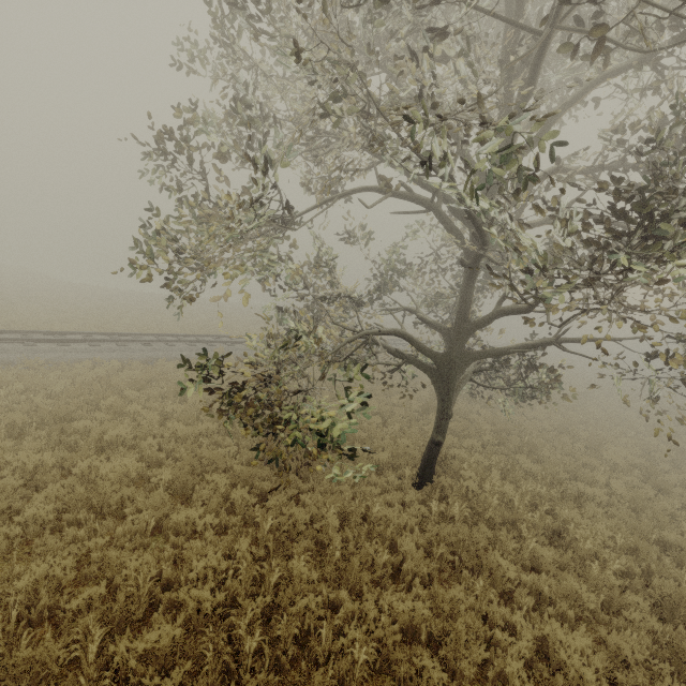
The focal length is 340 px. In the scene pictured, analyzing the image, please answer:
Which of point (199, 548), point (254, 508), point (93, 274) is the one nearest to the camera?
point (199, 548)

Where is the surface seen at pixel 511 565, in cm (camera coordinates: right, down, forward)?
(320, 422, 651)

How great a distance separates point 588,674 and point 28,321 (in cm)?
2577

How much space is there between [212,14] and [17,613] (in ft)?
33.4

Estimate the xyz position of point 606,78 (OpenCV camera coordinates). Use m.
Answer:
(5.28, -5.30, 6.88)

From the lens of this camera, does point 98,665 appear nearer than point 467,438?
Yes

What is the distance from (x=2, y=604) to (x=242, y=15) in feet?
34.9

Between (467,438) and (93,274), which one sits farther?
(93,274)

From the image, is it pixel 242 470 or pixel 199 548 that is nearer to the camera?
pixel 199 548

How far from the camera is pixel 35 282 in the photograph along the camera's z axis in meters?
34.2

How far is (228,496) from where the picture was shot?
24.8ft

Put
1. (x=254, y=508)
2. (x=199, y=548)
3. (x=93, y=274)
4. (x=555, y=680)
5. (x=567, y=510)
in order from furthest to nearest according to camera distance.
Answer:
(x=93, y=274) → (x=567, y=510) → (x=254, y=508) → (x=199, y=548) → (x=555, y=680)

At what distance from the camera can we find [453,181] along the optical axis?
5723 mm

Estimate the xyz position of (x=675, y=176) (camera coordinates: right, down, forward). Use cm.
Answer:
(411, -206, 424)

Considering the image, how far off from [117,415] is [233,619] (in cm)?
795

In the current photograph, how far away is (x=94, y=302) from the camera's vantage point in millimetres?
28562

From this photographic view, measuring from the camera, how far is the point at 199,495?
732cm

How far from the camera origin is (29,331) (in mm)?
15250

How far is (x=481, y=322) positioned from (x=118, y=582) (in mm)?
8542

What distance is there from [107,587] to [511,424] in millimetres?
15264

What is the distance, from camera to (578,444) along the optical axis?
45.0 feet

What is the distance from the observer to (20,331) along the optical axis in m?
15.1
